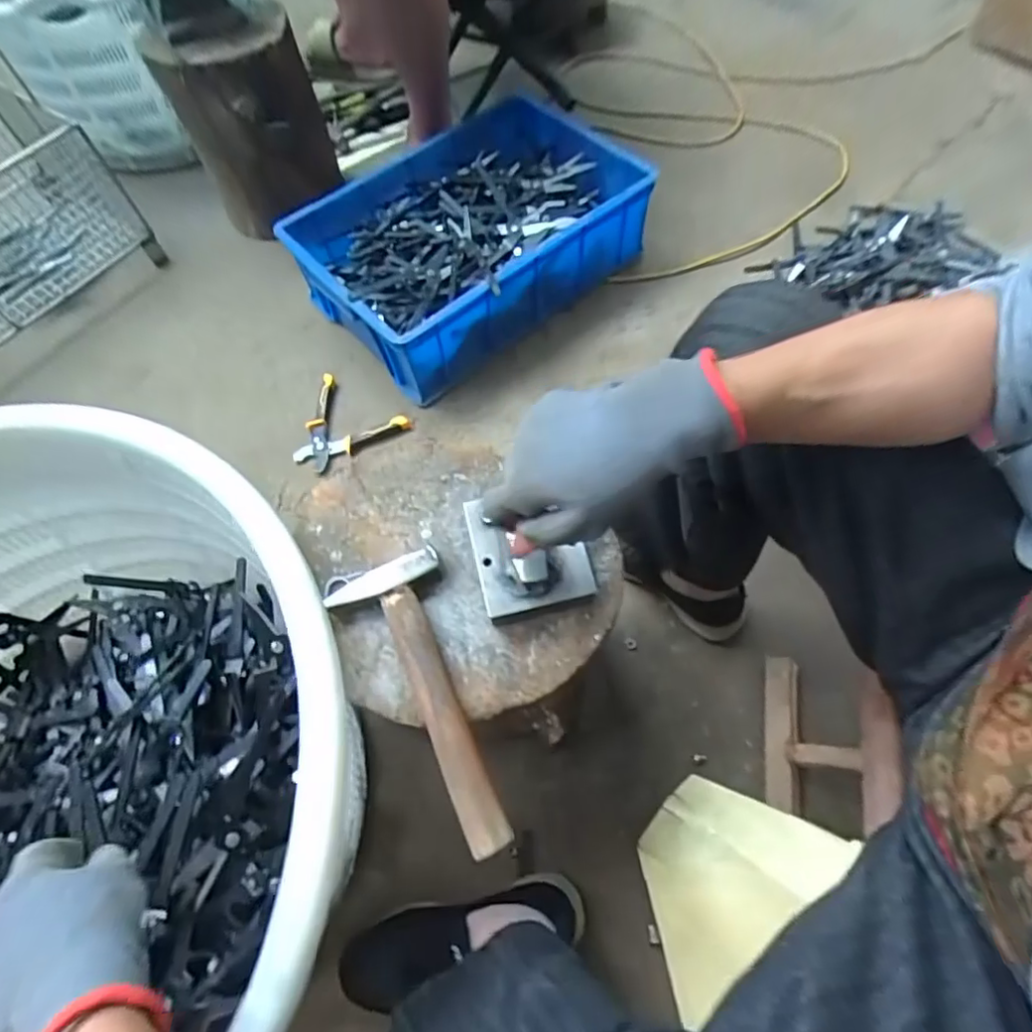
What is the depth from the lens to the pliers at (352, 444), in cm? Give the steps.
Opposite edges: (322, 377), (412, 428)
True span across the view ~ 15.8 cm
Span in pixels = sqrt((412 - 322)**2 + (428 - 377)**2) = 103 px
Focal length ~ 580 px
Depth = focal length * true span / span in pixels = 580 * 15.8 / 103 = 89.0 cm
